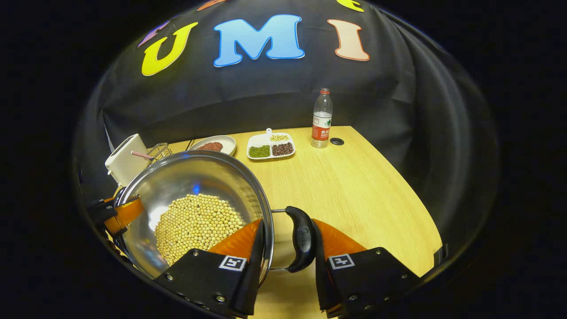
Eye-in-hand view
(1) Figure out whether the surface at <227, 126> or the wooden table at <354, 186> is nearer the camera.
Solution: I'd say the wooden table at <354, 186>.
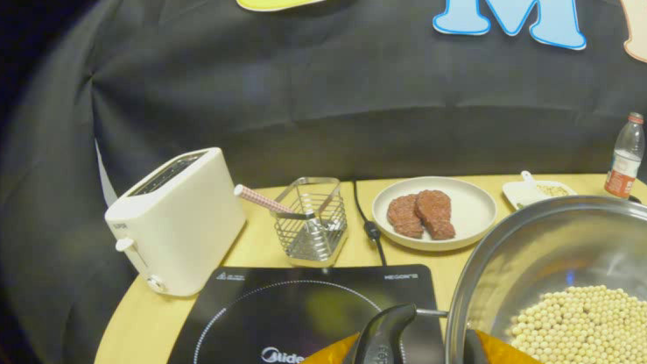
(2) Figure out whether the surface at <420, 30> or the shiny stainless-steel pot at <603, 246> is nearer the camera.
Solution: I'd say the shiny stainless-steel pot at <603, 246>.
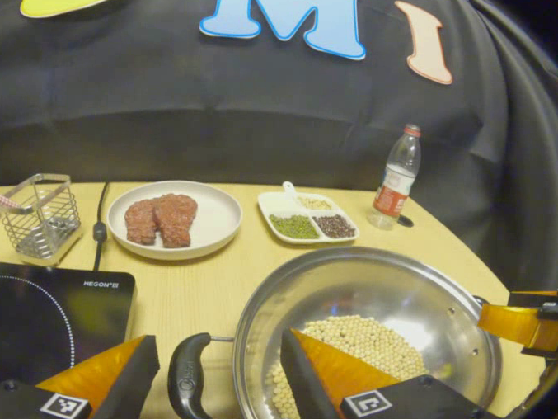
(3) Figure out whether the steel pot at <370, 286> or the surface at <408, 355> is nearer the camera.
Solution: I'd say the surface at <408, 355>.
